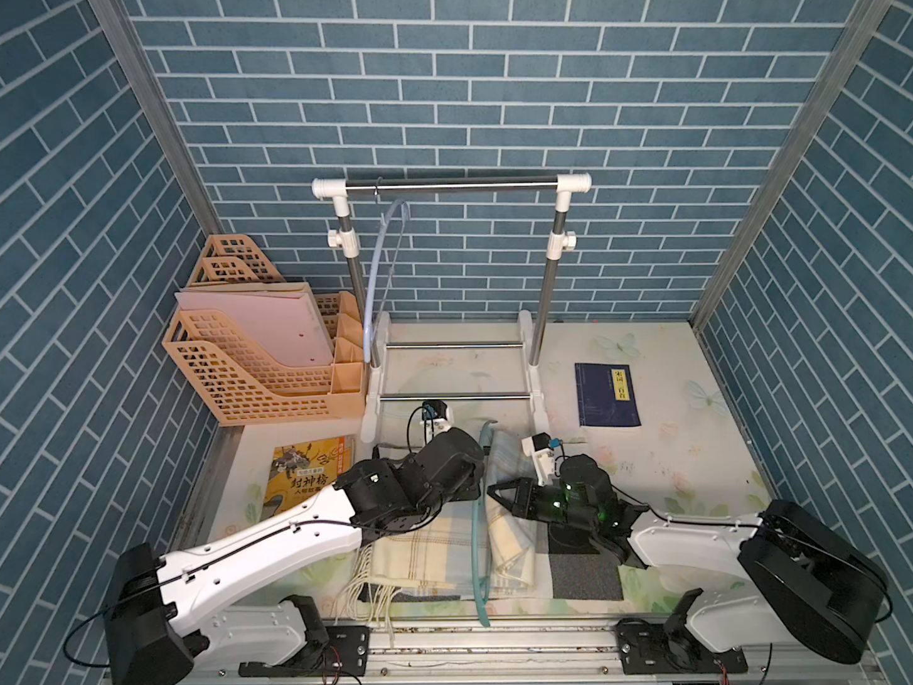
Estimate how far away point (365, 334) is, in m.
0.731
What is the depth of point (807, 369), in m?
0.884
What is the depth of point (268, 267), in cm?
109.5
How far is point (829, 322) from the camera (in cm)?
83.8
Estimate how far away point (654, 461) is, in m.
0.980
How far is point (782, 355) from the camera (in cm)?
95.4
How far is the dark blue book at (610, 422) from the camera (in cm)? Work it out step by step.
Opposite edges: (578, 420), (643, 424)
Actual span ≈ 14.1 cm
Span in the image = sqrt((643 - 578)^2 + (424 - 420)^2) = 65 px
Focal length ≈ 460 px
Depth = focal length * actual span / span in the image = 460 * 14.1 / 65 = 99.8 cm
